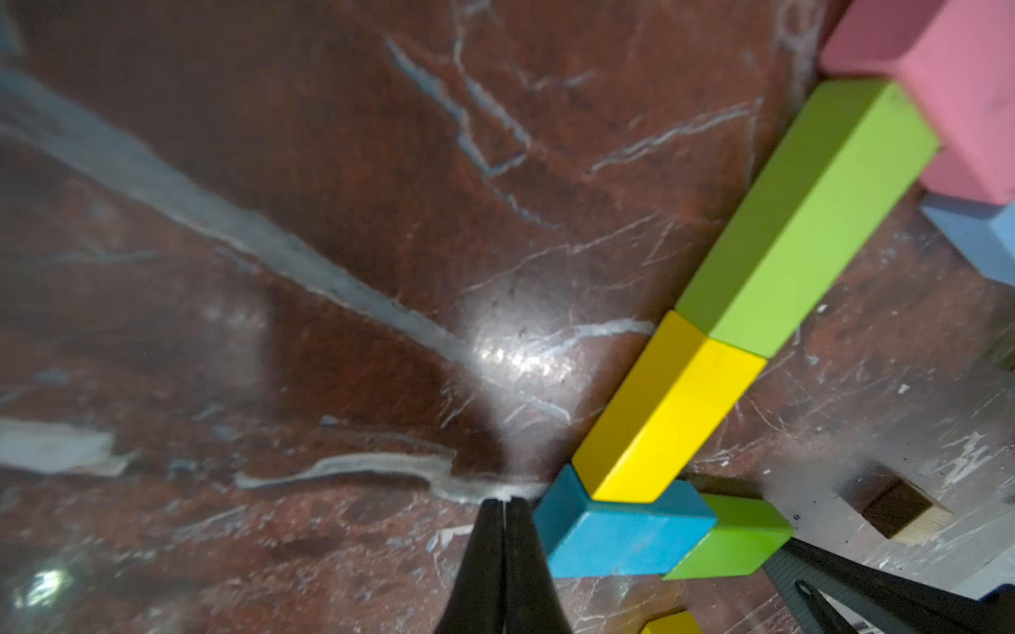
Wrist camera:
Does the yellow block at pixel (682, 388) surpass 10 mm in width? (yes/no) Answer: Yes
How far should the jaws open to grab the green block at pixel (858, 146) in mm? Answer: 26 mm
how long is the yellow block at pixel (682, 388) actually, not in the image
(Unit: mm) Answer: 49 mm
